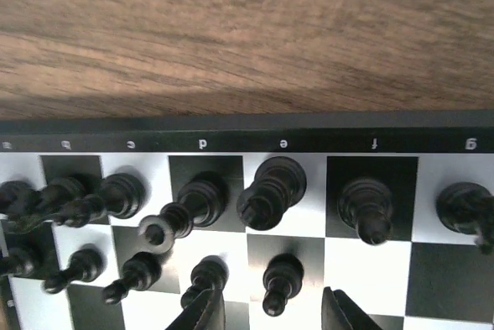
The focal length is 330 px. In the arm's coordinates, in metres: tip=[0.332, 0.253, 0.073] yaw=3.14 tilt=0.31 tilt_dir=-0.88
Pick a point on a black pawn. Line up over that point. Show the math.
Black pawn: pixel (283, 274)
Going straight down, the gripper lands at: (290, 260)
Gap right in the image: about -0.002 m
Gap up in the image: about -0.005 m
Image right, in the arm's axes = (cos(yaw), sin(yaw)) = (cos(3.14), sin(3.14)) = (-1.000, 0.002)
Image up, in the arm's axes = (-sin(yaw), cos(yaw)) = (-0.002, -1.000)
Move = gap right * image right + gap up * image up = -0.002 * (-1.000, 0.002) + (-0.005) * (-0.002, -1.000) = (0.002, 0.005) m
New position = tip + move = (0.332, 0.253) + (0.002, 0.005) = (0.334, 0.258) m
Length of the move = sqrt(0.002^2 + 0.005^2) = 0.005 m
Lined up to begin with (within 0.02 m)? 0.005 < 0.02, so yes
